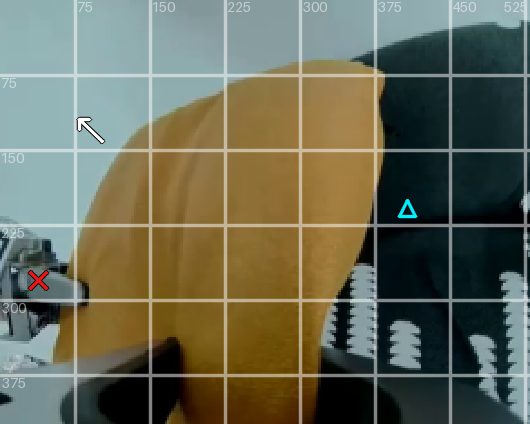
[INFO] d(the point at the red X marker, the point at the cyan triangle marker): 53.7cm.
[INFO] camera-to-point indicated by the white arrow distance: 42.6cm.
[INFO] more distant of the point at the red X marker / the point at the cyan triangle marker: The point at the cyan triangle marker.
